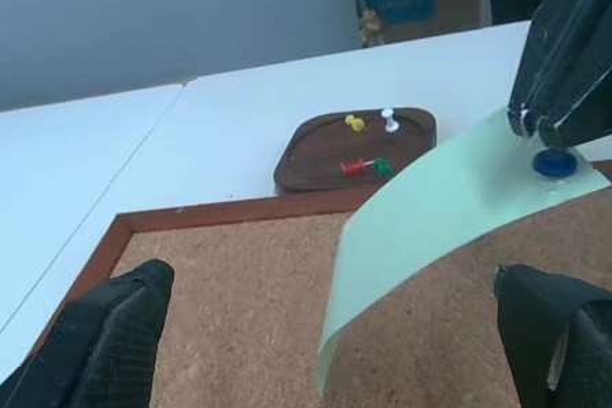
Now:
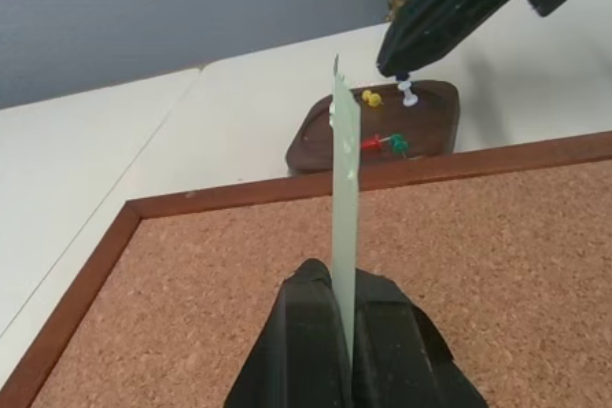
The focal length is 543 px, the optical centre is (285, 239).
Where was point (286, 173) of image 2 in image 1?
[273, 192]
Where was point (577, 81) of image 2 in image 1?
hidden
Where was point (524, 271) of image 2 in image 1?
hidden
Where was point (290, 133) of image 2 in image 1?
[275, 153]
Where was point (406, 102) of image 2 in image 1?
[388, 128]
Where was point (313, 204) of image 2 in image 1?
[302, 222]
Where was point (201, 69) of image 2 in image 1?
[183, 84]
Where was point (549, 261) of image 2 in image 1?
hidden
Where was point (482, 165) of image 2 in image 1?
hidden
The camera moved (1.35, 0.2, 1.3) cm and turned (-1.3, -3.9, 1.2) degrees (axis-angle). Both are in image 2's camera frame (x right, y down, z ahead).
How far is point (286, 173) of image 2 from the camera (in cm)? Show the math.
Same point in image 1: (273, 192)
Lens distortion: small
With the camera's turn undone = (273, 192) rotated by (1.3, 3.9, -1.2) degrees = (309, 179)
Parallax in x = 309 - 286 = 23 px
Pixels from centre = 309 - 285 = 24 px
Depth = (focal length * move right - pixels from centre * move ahead) / parallax = (543 * 1.35 - 24 * 1.3) / 23 = (733.05 - 31.2) / 23 = 701.85 / 23 = 30.5 cm
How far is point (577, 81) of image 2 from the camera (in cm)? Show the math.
Same point in image 1: hidden, so can't triangulate
Depth by eye ~ 29.3 cm
